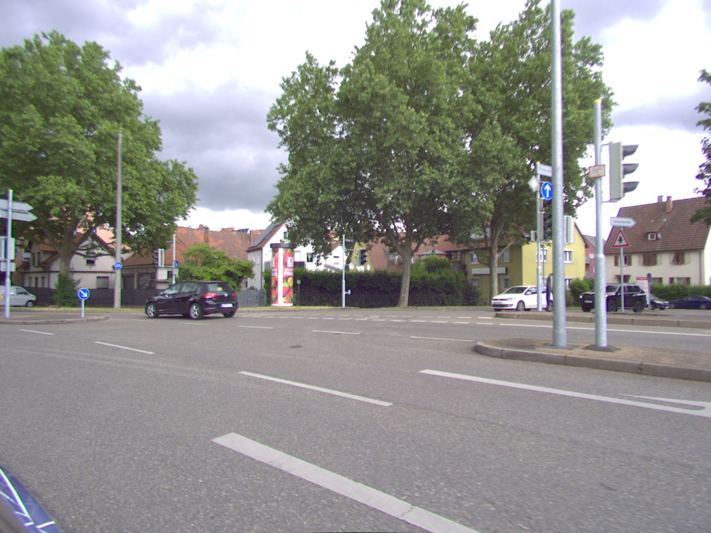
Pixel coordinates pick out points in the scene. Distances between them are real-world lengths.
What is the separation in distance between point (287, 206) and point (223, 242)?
45.0m

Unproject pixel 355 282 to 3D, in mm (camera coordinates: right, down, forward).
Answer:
(25, 1338, 38809)

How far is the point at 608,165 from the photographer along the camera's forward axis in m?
7.13

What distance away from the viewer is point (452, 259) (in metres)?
53.0

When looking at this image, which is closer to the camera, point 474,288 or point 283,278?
point 283,278

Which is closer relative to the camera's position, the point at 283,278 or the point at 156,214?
the point at 283,278

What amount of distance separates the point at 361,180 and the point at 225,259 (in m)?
12.2

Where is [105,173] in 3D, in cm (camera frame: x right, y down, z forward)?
(-1841, -665, 3296)

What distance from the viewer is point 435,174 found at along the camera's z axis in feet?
79.6

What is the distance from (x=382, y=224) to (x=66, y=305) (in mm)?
25566

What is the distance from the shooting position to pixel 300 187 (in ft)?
86.2

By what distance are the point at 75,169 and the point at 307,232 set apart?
16.3m

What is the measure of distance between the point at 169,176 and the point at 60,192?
11376 mm

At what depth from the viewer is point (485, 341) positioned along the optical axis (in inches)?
359

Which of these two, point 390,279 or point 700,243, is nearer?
point 390,279

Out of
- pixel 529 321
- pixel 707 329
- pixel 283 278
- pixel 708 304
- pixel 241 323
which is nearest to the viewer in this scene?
pixel 707 329

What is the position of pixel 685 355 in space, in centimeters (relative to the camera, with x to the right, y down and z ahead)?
(474, 125, 631)

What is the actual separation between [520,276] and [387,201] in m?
24.4

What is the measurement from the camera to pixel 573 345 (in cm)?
729

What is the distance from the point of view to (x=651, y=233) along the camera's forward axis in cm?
5389

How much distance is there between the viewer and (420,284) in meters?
38.9

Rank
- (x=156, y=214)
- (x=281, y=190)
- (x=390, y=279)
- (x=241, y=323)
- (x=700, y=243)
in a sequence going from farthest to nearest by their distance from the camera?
(x=700, y=243) → (x=390, y=279) → (x=156, y=214) → (x=281, y=190) → (x=241, y=323)

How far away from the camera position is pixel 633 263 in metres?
55.0
